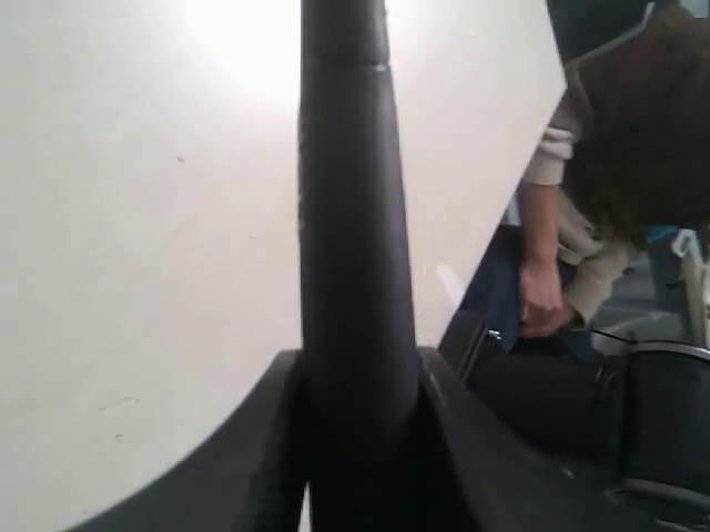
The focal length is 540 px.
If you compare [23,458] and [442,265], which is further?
[442,265]

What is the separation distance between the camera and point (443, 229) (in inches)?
16.92

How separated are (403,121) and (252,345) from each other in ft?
0.655

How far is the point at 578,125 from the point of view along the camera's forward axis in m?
0.897

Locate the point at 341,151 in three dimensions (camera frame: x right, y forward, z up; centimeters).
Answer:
(-0.2, 9.6, 1.6)

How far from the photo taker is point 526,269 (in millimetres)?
948

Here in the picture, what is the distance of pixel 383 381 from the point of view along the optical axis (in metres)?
0.091

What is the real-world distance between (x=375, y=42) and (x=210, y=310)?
0.184m

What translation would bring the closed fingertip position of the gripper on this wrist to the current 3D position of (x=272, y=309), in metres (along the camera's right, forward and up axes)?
(-0.044, 0.167, -0.004)

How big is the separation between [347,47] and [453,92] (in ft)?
1.223

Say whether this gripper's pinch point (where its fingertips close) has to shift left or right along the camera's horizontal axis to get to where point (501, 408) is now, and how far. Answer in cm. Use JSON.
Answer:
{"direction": "right", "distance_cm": 9.9}

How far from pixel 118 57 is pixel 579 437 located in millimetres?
328

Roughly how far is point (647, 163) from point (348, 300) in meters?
1.016

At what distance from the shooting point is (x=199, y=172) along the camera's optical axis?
0.833 ft

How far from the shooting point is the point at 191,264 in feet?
0.818

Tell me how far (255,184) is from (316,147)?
0.617 ft

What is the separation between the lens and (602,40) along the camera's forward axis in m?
0.890

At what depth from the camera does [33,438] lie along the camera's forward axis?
197mm

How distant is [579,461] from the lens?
33.9 centimetres

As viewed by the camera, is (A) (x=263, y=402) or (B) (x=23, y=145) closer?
(A) (x=263, y=402)

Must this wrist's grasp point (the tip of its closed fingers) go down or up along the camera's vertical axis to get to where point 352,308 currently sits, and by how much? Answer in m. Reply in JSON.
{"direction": "up", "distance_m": 0.020}

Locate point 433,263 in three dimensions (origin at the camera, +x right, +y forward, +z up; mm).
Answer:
(61, 416, -17)

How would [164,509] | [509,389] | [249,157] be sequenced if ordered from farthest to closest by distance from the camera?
[509,389], [249,157], [164,509]

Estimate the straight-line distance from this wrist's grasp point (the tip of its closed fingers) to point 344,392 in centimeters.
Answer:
3.0

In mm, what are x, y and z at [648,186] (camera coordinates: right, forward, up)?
(540, 1008, 100)

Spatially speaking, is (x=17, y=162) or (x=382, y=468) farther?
(x=17, y=162)

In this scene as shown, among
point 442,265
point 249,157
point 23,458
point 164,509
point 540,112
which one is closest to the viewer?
point 164,509
